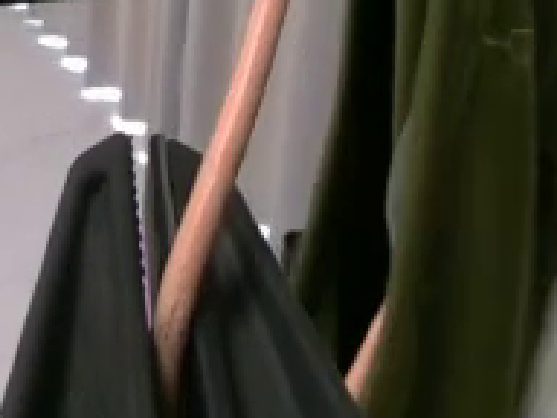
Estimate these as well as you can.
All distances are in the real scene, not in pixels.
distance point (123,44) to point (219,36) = 0.5 m.
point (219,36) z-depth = 2.0 m.
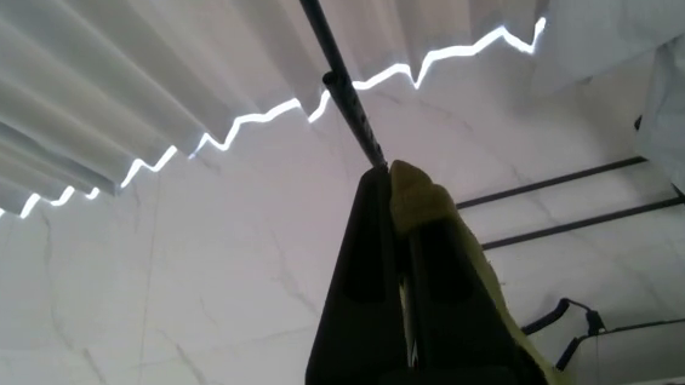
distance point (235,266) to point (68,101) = 0.8 m.
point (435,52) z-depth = 1.4 m.
